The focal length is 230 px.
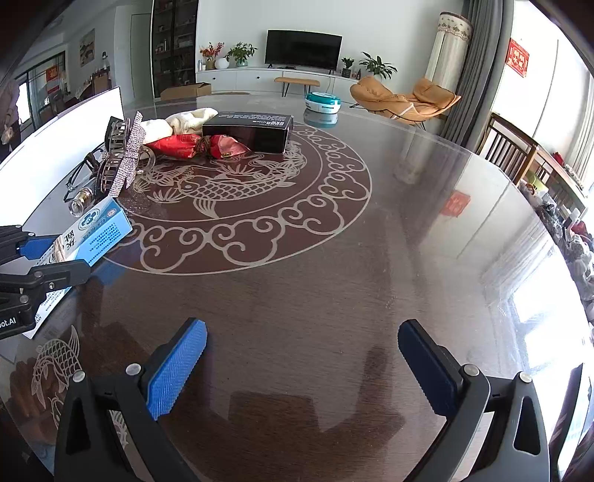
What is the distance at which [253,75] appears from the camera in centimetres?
208.6

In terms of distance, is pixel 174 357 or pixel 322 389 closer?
pixel 174 357

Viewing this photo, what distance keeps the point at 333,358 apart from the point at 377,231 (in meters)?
0.114

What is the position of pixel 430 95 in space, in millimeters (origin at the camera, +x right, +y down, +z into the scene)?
(1178, -1455, 1451)

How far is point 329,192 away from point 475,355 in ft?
0.624

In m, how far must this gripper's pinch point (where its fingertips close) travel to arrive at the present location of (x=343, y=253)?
0.060

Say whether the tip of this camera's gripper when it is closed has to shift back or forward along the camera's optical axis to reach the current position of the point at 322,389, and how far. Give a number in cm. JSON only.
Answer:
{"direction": "back", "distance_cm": 2.5}

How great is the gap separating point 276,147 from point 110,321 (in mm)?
239

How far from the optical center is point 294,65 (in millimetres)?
2075

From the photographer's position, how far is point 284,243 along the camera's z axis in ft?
0.538

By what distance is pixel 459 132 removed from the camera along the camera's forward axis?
170.9 cm

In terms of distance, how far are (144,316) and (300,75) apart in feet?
9.350

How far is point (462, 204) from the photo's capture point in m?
0.245

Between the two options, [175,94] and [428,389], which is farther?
[175,94]

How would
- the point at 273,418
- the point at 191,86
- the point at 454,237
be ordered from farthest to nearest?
the point at 191,86 > the point at 454,237 > the point at 273,418

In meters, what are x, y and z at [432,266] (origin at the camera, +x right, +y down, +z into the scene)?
(0.109, 0.010, 0.167)

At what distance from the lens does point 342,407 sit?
3.85 inches

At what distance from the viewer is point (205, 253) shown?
0.149 m

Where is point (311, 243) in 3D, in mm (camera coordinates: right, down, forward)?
(8, -8, 167)

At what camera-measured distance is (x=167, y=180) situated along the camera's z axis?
0.201m

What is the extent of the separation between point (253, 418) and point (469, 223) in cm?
28.8

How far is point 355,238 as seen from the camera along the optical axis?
0.576 feet

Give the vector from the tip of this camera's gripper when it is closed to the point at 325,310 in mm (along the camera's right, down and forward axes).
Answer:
(14, -3, 5)

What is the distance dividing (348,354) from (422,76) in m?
3.126

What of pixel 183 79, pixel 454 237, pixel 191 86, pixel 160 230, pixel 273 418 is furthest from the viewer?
pixel 183 79

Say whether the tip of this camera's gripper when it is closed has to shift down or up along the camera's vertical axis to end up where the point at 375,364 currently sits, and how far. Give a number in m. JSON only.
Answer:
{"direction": "down", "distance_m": 0.026}

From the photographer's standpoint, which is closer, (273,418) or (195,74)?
(273,418)
